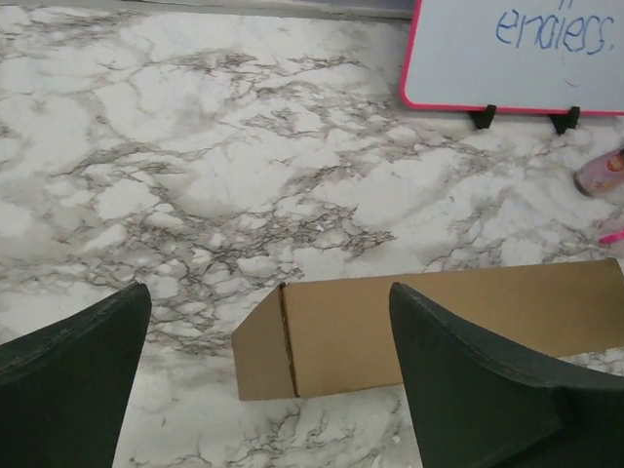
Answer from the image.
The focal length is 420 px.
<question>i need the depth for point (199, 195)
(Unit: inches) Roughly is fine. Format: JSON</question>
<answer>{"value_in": 17}</answer>
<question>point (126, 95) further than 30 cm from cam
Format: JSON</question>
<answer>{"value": true}</answer>
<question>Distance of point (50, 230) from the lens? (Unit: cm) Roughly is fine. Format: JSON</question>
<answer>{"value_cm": 37}</answer>
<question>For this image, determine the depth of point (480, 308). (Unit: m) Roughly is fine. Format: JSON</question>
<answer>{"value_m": 0.27}</answer>
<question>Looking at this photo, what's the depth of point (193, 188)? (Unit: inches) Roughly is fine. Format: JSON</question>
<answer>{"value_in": 17}</answer>
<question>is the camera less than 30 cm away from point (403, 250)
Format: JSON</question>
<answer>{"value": false}</answer>
